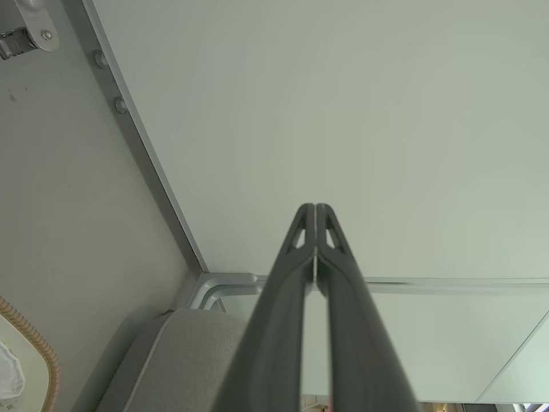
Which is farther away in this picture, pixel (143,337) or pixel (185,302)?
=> pixel (185,302)
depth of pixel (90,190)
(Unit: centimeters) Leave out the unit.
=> 60.7
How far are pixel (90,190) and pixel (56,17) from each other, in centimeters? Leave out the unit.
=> 32.5
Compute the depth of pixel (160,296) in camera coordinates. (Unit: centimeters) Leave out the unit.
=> 83.4
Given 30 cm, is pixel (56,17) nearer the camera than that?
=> Nope.
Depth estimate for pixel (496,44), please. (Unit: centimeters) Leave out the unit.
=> 39.9
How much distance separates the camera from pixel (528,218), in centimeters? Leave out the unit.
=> 57.4
